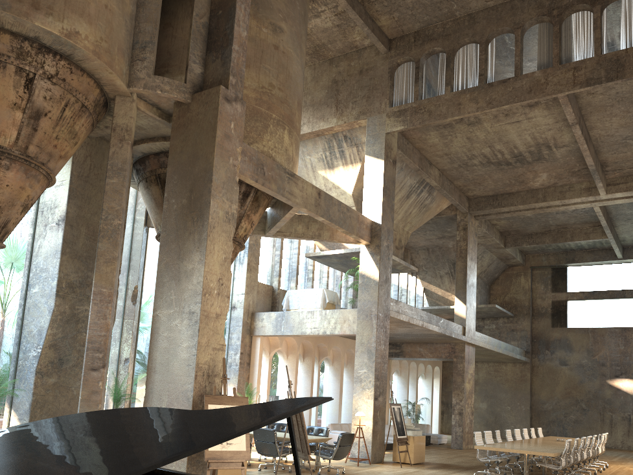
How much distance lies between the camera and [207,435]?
6.00 feet

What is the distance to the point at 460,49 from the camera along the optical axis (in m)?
15.8

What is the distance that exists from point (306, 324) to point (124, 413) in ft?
46.1

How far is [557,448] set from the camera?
39.8 ft

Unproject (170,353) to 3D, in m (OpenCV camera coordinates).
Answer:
(-2.27, 1.80, 8.73)

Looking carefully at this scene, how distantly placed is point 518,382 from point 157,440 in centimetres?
2877

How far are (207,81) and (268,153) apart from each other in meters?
2.35

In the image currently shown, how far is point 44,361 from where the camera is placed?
1035 cm

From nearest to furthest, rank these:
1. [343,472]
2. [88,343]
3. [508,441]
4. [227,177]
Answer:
[88,343], [227,177], [343,472], [508,441]

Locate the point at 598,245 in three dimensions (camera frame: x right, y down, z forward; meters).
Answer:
(13.23, 0.38, 26.82)

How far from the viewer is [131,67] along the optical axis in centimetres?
973

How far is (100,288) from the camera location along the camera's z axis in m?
8.98

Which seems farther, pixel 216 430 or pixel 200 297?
pixel 200 297

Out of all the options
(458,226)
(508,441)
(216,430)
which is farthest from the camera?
(458,226)

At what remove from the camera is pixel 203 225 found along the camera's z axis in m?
9.02

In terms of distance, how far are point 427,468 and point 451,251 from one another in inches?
578

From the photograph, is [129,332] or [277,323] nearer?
[129,332]

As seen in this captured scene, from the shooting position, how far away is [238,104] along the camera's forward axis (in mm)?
9904

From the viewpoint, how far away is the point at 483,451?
1222 cm

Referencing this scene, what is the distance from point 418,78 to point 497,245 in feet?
40.7

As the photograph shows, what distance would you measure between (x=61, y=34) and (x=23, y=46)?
60cm

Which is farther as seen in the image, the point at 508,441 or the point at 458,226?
the point at 458,226

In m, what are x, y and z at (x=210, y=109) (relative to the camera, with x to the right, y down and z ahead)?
(-1.72, -2.05, 9.61)
